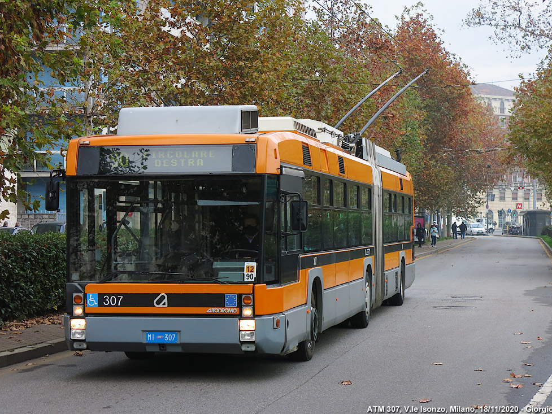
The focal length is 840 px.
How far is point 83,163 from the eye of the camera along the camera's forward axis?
941 cm

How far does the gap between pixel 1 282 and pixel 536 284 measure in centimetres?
1688

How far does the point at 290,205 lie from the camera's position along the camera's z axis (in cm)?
957

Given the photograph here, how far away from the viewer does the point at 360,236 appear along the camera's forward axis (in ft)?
46.3

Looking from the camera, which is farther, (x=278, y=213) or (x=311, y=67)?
(x=311, y=67)

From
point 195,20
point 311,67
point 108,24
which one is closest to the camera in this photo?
point 108,24

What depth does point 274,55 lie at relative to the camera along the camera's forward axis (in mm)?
22625

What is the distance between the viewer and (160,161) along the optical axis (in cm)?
927

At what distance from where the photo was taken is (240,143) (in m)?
9.26

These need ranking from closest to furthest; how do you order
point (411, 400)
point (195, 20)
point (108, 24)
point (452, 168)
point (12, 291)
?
point (411, 400), point (12, 291), point (108, 24), point (195, 20), point (452, 168)

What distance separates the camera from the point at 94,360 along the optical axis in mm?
10834

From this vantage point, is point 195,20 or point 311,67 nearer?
point 195,20

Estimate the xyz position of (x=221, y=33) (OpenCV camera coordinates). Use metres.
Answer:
(-1.43, -4.56, 22.13)

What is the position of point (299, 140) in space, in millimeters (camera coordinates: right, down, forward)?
(293, -824, 10401)

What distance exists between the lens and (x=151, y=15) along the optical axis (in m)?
21.3

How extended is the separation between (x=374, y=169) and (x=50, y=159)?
637 cm

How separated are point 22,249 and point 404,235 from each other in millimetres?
9161

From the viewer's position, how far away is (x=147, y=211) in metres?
9.18

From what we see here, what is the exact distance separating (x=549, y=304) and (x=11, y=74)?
12668 mm

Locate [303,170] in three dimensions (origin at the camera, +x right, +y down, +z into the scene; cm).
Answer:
(34, -45, 1039)

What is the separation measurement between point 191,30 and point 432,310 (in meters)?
10.5

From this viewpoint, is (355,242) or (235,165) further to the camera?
(355,242)

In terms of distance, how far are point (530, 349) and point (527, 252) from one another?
3985 centimetres
